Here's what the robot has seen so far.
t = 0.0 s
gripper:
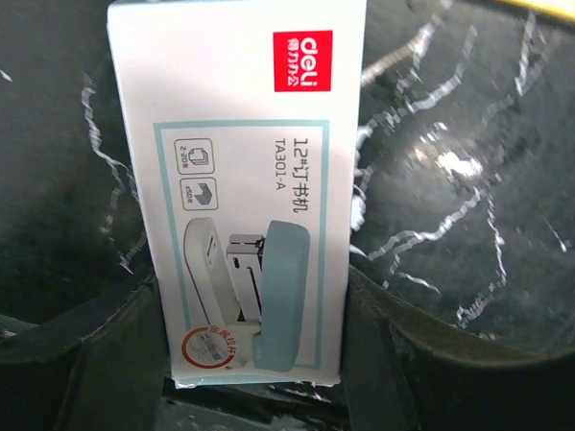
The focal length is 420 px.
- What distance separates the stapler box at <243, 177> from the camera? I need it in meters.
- 0.100 m
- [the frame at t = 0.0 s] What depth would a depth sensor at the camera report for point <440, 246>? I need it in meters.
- 0.147 m
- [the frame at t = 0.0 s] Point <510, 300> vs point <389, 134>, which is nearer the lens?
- Point <389, 134>
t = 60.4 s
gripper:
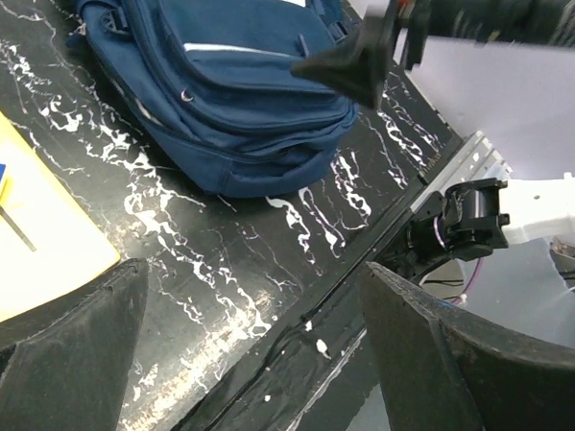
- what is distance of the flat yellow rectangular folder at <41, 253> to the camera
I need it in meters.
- 0.374 m
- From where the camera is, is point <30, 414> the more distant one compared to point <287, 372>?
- No
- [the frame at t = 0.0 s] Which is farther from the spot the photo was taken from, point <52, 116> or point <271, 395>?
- Point <271, 395>
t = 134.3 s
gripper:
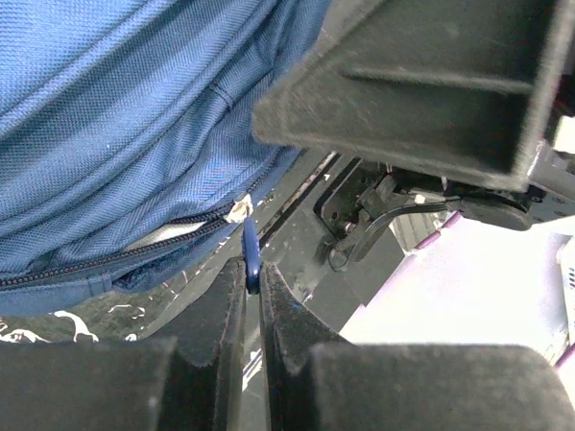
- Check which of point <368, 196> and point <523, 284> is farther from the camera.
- Point <523, 284>
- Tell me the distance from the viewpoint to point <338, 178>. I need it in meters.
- 0.334 m
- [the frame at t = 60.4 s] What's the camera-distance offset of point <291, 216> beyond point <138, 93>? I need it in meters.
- 0.116 m
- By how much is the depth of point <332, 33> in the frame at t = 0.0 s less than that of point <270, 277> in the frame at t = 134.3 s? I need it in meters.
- 0.034 m
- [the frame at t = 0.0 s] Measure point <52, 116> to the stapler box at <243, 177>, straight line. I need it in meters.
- 0.074 m
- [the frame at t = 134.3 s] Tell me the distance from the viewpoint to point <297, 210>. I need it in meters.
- 0.320 m
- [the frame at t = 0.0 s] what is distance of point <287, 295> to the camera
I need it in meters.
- 0.114 m
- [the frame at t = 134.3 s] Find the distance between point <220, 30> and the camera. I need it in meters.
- 0.153 m
